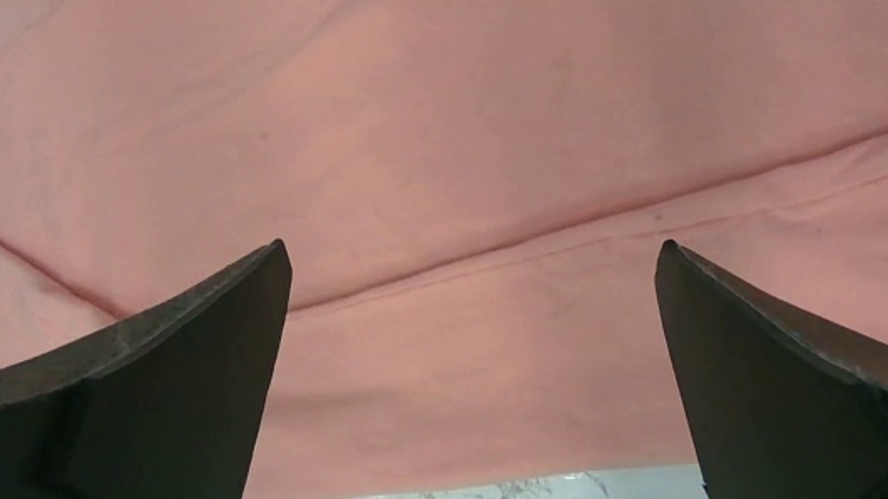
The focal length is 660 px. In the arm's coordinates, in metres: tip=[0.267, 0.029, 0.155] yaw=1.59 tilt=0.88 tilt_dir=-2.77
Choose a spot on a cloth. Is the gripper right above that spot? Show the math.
Cloth: pixel (487, 34)
Where the gripper would land: (602, 200)
Error right in the picture ~ -0.052 m
Error up in the picture ~ 0.073 m
Picture right, in the arm's axes = (cos(yaw), sin(yaw)) = (cos(1.59), sin(1.59)) = (-0.019, 1.000)
Picture up, in the arm's axes = (-sin(yaw), cos(yaw)) = (-1.000, -0.019)
Move = error right * picture right + error up * picture up = -0.052 * (-0.019, 1.000) + 0.073 * (-1.000, -0.019) = (-0.072, -0.053) m
New position = tip + move = (0.267, 0.029) + (-0.072, -0.053) = (0.195, -0.024) m
Length of the move = sqrt((-0.072)**2 + (-0.053)**2) = 0.089 m
Lined up (within 0.02 m)? 0.089 >= 0.02, so no
